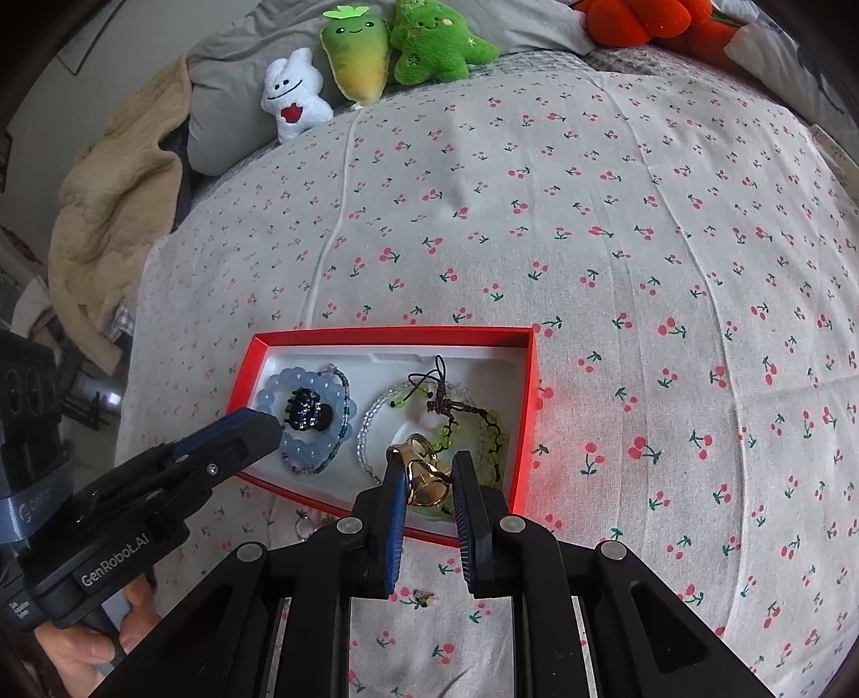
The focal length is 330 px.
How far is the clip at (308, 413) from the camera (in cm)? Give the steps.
True span ≈ 2.2 cm
Endpoints: (308, 430), (310, 389)
Apparent span = √((310 − 308)² + (430 − 389)²) = 41 px
Distance = focal length × true span / apparent span = 330 × 2.2 / 41 = 17.7 cm
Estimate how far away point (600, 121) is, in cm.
21.0
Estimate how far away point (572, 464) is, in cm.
15.5
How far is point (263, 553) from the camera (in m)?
0.065
